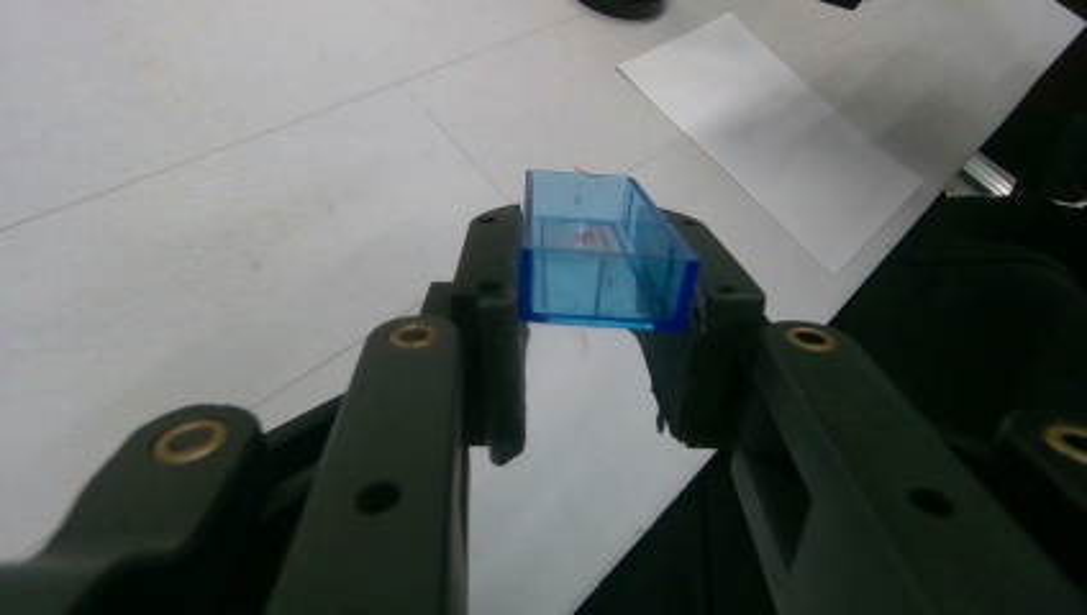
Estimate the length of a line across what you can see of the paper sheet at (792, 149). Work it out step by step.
True span ≈ 14.8 cm
Edge pixels: (675, 41), (878, 229)
Span in the image = √((878 - 675)² + (229 - 41)²) = 277 px
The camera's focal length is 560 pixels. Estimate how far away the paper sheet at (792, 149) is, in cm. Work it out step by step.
Depth = focal length · true span / span in the image = 560 · 14.8 / 277 = 29.9 cm
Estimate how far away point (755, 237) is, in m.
0.256
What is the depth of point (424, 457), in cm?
5.9
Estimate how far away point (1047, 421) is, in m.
0.068
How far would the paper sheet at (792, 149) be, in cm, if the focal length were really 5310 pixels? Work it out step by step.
Depth = focal length · true span / span in the image = 5310 · 14.8 / 277 = 283.7 cm
